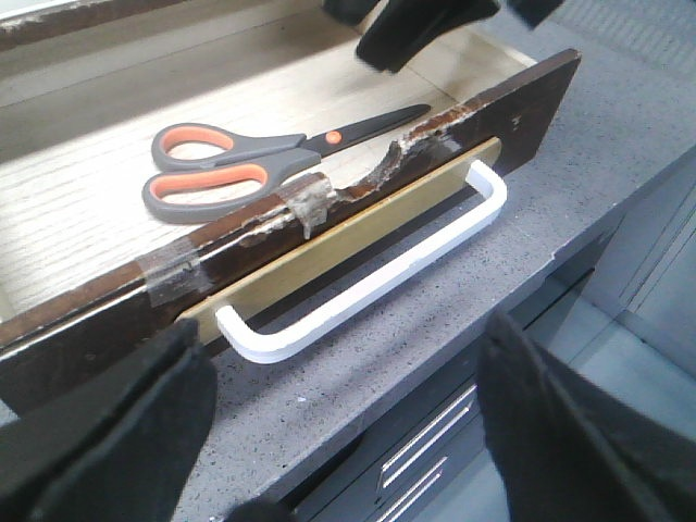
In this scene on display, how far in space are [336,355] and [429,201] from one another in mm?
150

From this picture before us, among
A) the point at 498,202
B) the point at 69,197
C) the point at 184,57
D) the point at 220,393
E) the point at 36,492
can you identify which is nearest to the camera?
the point at 36,492

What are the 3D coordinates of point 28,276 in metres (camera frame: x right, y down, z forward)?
(-0.157, 0.020, 0.264)

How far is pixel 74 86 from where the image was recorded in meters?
0.359

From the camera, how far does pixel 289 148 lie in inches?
12.78

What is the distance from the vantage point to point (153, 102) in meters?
0.356

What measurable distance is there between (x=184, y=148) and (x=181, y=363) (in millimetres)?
256

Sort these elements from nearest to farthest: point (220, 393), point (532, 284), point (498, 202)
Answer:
point (498, 202) < point (220, 393) < point (532, 284)

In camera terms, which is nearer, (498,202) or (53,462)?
(53,462)

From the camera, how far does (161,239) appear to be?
0.284m

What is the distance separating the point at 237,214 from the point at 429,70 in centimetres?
23.4

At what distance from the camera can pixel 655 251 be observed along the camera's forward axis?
1001 millimetres

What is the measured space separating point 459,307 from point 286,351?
220mm

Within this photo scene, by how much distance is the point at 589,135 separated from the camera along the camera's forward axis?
1.749 feet

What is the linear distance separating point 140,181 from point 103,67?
0.362 feet

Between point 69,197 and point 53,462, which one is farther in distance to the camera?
point 69,197

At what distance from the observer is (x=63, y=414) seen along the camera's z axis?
0.074 m

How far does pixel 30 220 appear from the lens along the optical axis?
11.30 inches

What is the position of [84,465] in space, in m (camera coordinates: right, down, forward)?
(-0.033, 0.029, 0.068)

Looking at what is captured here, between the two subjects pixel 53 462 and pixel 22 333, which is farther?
pixel 22 333

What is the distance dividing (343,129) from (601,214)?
25.8cm

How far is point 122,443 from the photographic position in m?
0.075

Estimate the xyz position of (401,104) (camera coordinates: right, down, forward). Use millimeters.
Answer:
(37, -92, 370)
